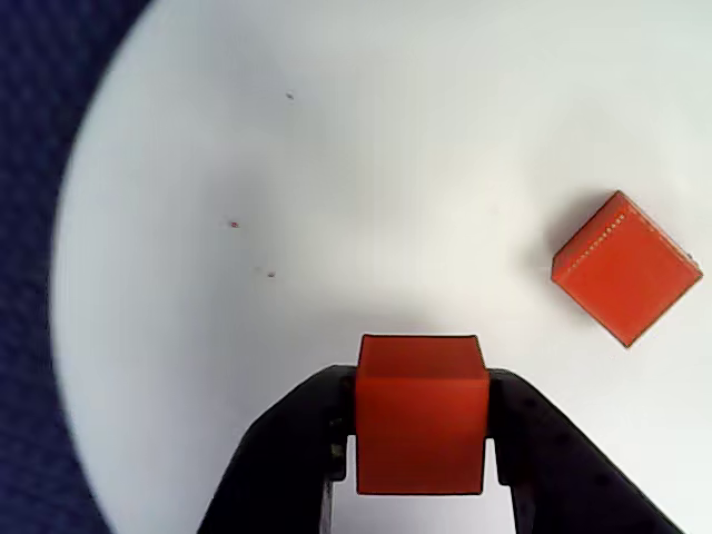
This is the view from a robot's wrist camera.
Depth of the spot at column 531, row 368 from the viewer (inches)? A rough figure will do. Estimated at 6 inches.
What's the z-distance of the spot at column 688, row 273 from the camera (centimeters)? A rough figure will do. Looks like 12 centimeters.
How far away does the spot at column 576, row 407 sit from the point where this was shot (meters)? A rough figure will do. 0.15 meters, roughly.
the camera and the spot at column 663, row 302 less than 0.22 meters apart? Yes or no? yes
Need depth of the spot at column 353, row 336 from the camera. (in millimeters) Maybe 157 millimeters.
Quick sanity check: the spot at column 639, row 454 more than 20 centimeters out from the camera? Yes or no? no
